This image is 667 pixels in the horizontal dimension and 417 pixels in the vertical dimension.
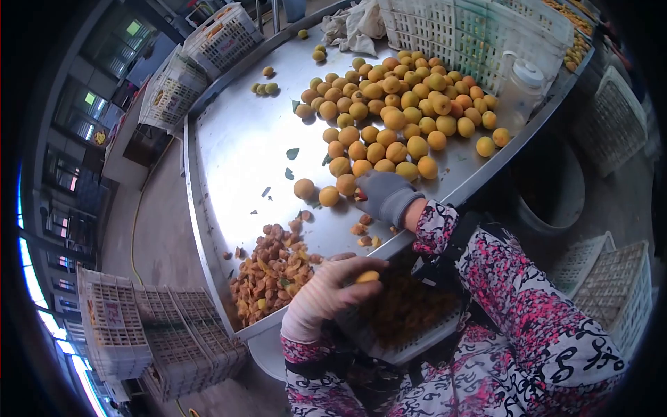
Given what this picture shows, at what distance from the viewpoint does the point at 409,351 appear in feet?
1.427

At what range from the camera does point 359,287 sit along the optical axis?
0.844 feet

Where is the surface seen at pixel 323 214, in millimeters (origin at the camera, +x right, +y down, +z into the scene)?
(-45, 11, 456)

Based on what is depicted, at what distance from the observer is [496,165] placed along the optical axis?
0.321m

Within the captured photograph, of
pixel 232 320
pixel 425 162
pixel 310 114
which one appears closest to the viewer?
pixel 425 162

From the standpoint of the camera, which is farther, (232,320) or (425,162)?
(232,320)

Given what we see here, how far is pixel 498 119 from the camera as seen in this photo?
0.355 metres

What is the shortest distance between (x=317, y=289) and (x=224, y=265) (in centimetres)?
38.0

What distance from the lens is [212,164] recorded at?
61.4cm

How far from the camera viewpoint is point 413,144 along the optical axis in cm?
39.6

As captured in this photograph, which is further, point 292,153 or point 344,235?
point 292,153

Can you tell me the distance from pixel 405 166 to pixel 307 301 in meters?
0.297

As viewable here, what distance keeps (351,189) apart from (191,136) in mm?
765

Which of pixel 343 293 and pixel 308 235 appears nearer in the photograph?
pixel 343 293

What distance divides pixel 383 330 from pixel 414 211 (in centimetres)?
45.1

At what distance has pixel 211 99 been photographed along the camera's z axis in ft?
2.480

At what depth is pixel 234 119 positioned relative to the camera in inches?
25.72

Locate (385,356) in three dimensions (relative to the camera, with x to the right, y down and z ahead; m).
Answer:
(0.115, 0.419, 0.494)

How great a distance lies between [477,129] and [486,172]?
15.5 centimetres

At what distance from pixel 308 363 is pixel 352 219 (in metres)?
0.288

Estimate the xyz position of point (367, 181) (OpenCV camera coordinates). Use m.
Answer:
(0.035, -0.044, 0.330)

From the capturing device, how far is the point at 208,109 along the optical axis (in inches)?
29.18

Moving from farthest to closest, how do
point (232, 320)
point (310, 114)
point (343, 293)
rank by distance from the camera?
1. point (310, 114)
2. point (232, 320)
3. point (343, 293)
